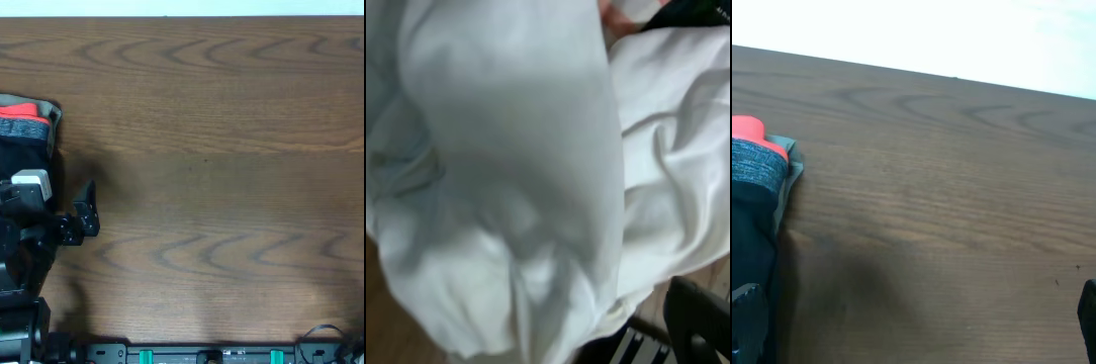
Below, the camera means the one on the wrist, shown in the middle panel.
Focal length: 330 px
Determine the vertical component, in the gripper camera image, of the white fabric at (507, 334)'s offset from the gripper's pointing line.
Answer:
down 5.5cm
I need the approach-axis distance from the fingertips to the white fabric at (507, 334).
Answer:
approximately 3.6cm
